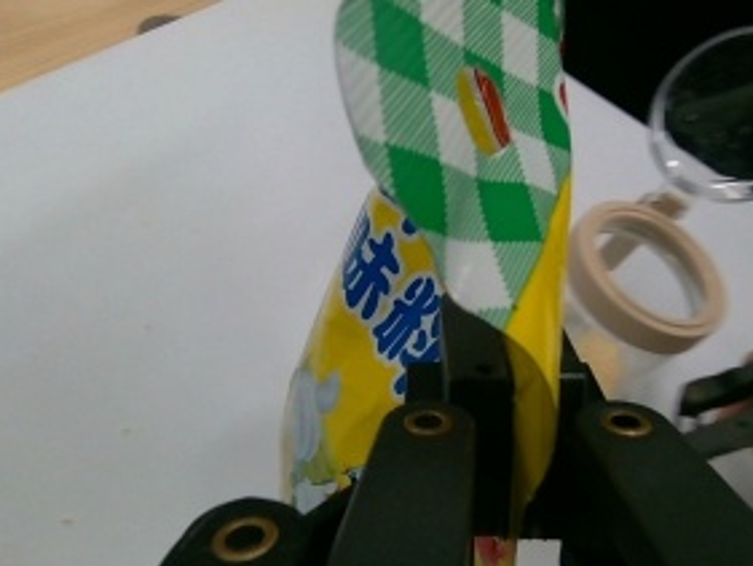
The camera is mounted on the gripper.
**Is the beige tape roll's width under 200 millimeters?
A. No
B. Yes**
B

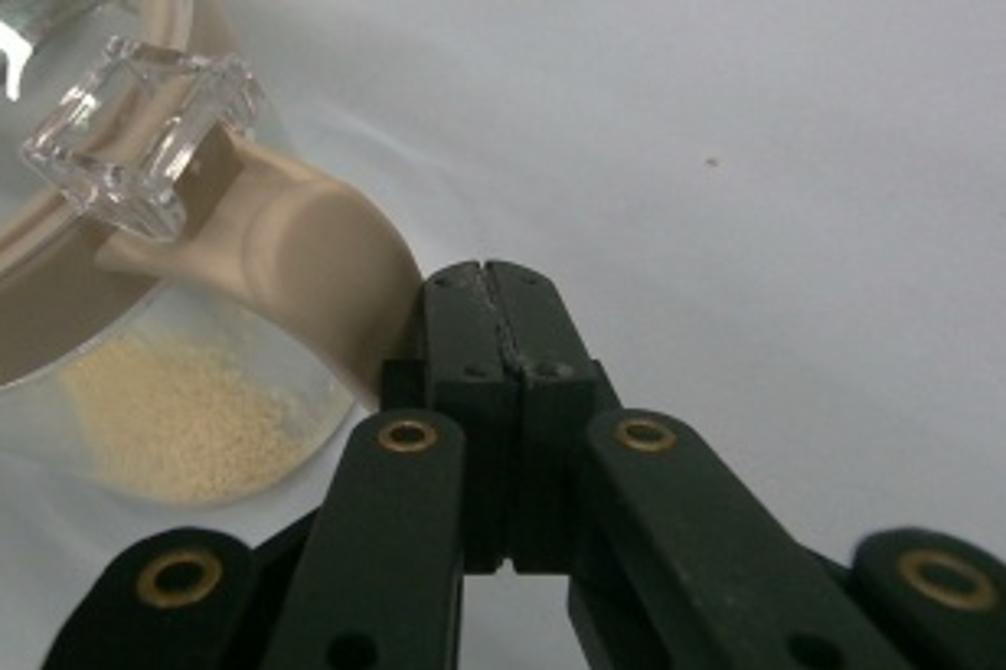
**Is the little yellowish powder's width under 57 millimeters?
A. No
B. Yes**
B

